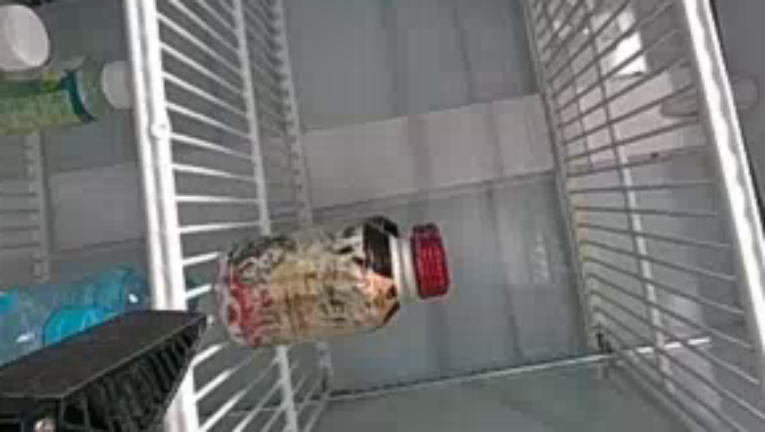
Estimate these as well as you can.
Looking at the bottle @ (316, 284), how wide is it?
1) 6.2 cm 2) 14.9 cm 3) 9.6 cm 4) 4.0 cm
1) 6.2 cm
